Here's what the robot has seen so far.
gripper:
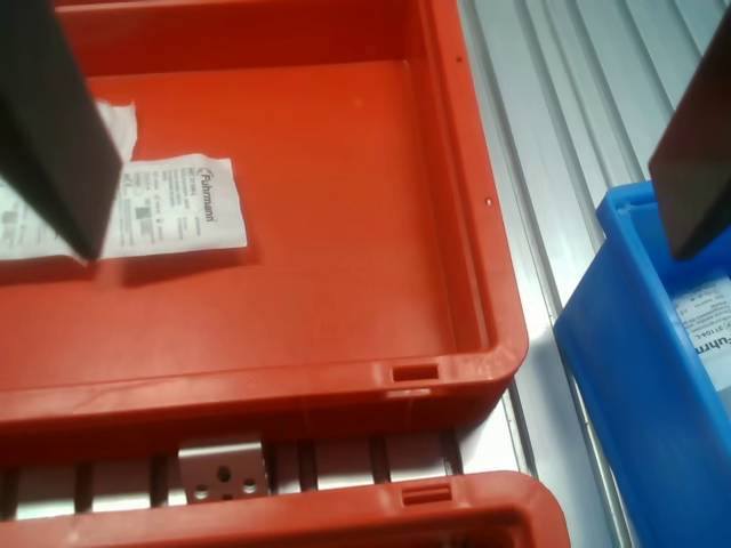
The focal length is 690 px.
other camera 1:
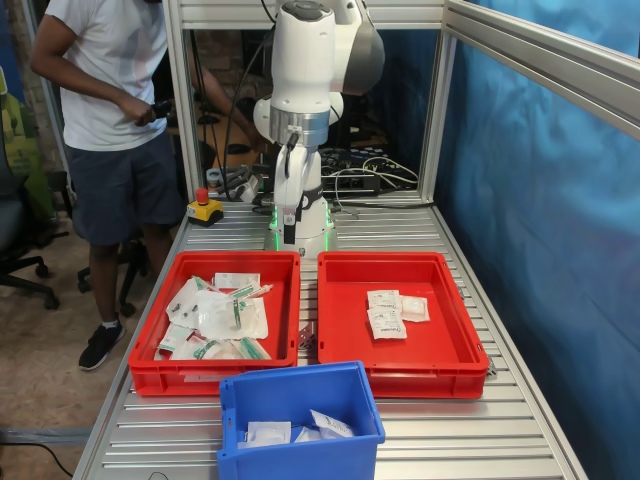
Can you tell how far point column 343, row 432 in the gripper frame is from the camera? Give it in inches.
14.7 inches
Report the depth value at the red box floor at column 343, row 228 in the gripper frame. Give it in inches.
17.8 inches
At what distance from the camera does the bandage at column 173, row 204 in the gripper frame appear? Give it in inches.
16.6 inches
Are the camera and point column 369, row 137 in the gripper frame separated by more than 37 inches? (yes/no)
No
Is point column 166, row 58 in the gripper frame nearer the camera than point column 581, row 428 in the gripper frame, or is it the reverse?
Point column 581, row 428 in the gripper frame
